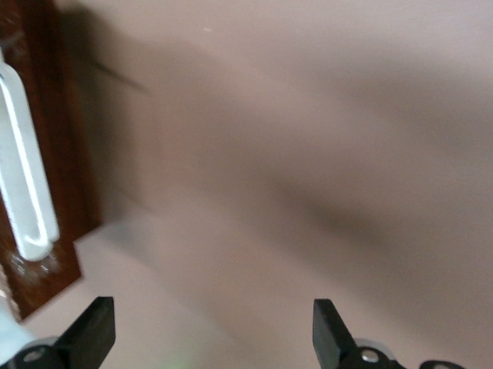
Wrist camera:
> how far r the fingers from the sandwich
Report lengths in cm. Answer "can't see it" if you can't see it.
can't see it
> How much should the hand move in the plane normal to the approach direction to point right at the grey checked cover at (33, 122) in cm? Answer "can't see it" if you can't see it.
can't see it
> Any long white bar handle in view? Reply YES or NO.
YES
